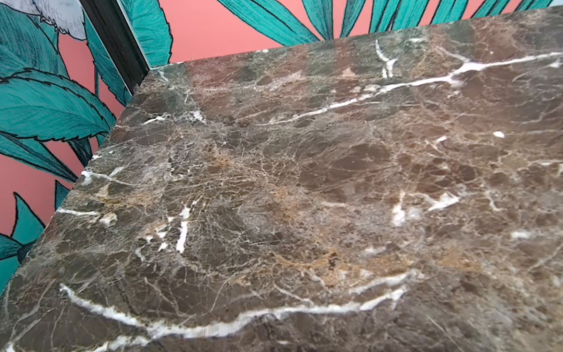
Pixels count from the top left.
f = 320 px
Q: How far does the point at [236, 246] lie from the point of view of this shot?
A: It's roughly 0.214 meters from the lens.
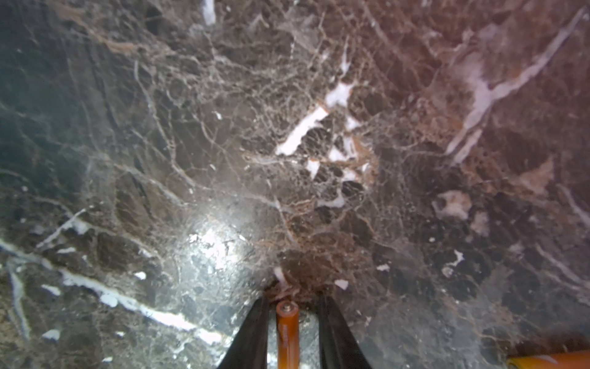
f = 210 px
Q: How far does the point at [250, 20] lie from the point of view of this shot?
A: It's roughly 0.082 meters from the lens.
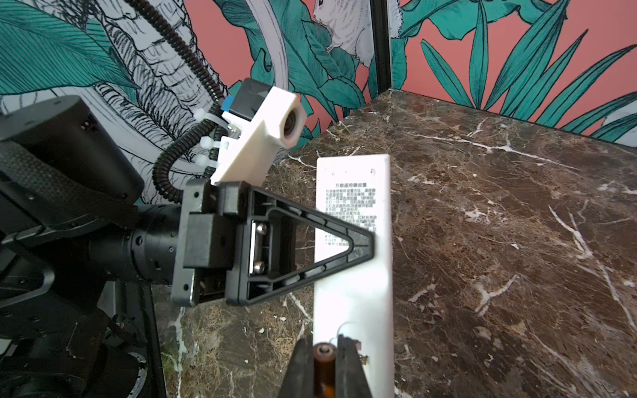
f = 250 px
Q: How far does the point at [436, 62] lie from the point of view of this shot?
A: It's roughly 0.609 meters from the lens.
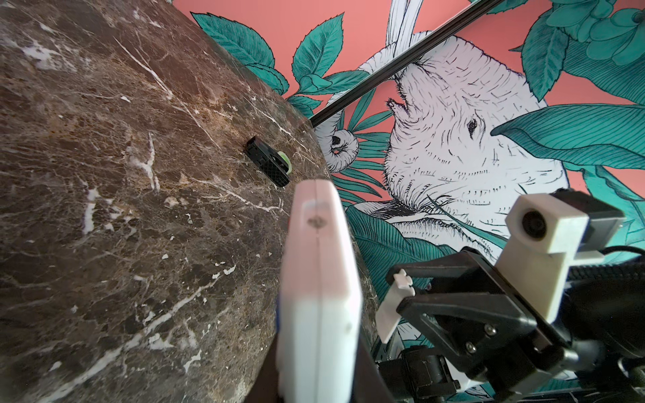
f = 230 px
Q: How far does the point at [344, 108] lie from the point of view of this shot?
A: It's roughly 0.923 meters from the lens.
